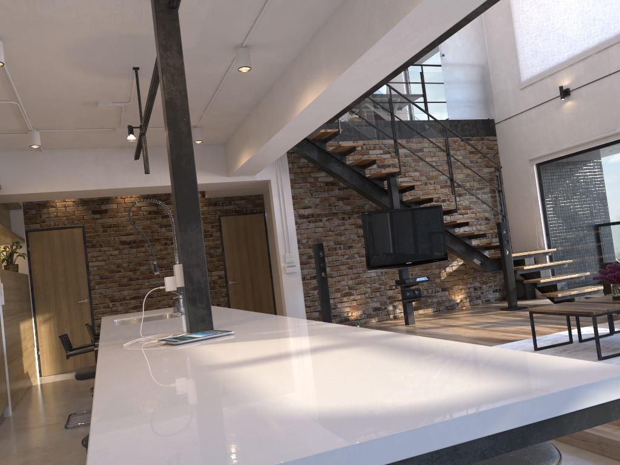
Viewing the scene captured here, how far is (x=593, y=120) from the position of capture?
7099mm

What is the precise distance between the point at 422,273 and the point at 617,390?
24.2 feet

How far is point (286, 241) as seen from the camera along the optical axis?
24.1 ft

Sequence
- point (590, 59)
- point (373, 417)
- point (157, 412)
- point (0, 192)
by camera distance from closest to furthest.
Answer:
point (373, 417)
point (157, 412)
point (0, 192)
point (590, 59)

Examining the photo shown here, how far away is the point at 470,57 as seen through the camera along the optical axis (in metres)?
8.67

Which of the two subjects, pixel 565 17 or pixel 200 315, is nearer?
pixel 200 315

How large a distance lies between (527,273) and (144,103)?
18.9ft

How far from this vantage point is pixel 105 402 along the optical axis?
108cm

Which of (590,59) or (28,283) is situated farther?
(28,283)

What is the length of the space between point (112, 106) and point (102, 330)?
285cm

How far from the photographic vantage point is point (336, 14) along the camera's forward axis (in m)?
3.72

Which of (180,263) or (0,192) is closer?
(180,263)

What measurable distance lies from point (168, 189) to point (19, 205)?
7.14 ft

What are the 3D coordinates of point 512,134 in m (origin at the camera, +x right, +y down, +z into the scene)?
(3.20, -1.67, 8.47)

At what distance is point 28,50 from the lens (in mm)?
3777

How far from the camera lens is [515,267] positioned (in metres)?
7.46

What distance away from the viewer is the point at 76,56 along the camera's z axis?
3956 mm

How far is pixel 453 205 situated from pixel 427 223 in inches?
60.0

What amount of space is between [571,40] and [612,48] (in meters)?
0.66

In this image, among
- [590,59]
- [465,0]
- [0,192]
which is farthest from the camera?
[590,59]

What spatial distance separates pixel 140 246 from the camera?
8.35 metres

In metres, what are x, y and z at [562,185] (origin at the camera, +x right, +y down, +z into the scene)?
(3.64, -0.80, 7.75)

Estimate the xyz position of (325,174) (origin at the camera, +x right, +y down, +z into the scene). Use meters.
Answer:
(0.22, -0.95, 7.65)
